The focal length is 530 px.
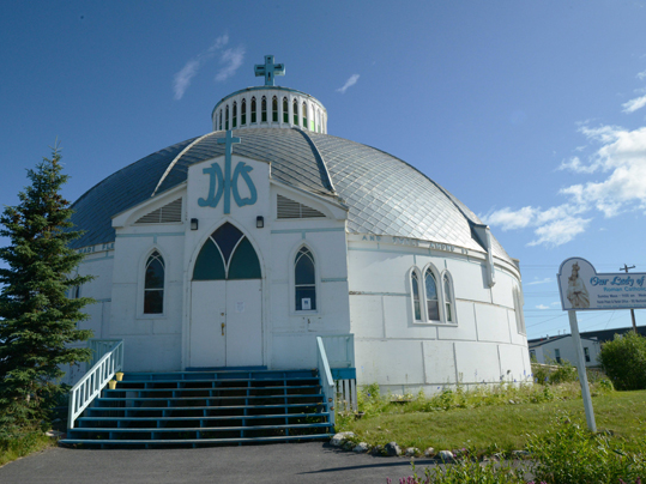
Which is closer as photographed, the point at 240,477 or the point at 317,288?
the point at 240,477

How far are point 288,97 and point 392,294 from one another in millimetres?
13611

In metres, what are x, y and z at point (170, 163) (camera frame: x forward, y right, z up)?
(18.94, -5.48, 2.83)

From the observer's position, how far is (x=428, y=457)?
825 centimetres

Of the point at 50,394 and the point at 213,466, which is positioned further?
the point at 50,394

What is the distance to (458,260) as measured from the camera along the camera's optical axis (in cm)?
1719

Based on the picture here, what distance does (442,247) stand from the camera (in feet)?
55.0

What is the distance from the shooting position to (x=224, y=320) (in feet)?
44.9

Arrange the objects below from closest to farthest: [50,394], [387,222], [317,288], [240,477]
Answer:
[240,477] → [50,394] → [317,288] → [387,222]

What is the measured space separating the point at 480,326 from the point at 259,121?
14147 millimetres

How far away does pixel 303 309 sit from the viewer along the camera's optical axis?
45.7 ft

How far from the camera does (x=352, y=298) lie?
15.1 metres

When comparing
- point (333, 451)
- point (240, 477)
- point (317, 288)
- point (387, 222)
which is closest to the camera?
point (240, 477)

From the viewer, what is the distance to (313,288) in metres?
14.1

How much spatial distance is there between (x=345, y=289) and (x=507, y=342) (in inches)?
298

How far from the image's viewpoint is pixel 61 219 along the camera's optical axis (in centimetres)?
1187

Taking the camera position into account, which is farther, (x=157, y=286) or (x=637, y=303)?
(x=157, y=286)

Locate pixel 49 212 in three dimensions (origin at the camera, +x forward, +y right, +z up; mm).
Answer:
(11779, -6124, 660)

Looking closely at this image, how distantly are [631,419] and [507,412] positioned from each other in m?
2.15

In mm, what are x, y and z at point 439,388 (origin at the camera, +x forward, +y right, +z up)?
(15317, 3367, -4250)

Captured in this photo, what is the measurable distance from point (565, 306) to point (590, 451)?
382cm

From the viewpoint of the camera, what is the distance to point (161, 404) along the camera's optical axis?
11.5 metres

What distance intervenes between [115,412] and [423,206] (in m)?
11.9
